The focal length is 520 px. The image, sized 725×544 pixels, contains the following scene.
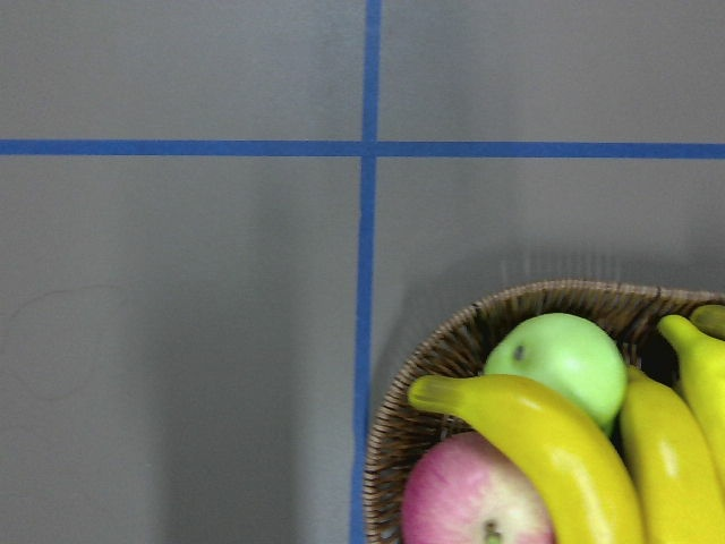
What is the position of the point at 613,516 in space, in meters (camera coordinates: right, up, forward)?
(0.107, -0.105, 0.223)

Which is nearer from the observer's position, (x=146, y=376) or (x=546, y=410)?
(x=546, y=410)

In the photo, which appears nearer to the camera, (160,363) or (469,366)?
(469,366)

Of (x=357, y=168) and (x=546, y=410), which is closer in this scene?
(x=546, y=410)

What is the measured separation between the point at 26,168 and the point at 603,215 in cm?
37.8

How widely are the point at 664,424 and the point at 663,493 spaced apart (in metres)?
0.031

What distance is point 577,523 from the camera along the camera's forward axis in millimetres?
225

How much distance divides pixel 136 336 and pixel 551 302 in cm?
25.9

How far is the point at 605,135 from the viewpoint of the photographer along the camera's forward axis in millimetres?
342

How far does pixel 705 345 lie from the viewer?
0.263m

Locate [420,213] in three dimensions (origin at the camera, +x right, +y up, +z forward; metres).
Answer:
(0.038, 0.037, 0.340)

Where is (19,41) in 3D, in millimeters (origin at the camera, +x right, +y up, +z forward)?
(-227, 151, 343)

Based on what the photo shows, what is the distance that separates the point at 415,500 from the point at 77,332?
236mm

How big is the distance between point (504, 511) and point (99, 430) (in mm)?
253

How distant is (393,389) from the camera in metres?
0.297

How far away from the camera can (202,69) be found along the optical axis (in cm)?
34.3

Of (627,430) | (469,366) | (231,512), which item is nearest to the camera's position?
(627,430)

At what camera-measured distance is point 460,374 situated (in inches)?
12.32

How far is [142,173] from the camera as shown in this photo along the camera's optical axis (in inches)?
13.42

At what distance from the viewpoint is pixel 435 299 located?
33.9 centimetres

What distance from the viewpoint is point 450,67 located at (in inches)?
13.50

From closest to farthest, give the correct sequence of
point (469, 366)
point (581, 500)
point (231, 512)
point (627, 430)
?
point (581, 500) < point (627, 430) < point (469, 366) < point (231, 512)

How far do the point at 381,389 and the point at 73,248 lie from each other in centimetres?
22.0
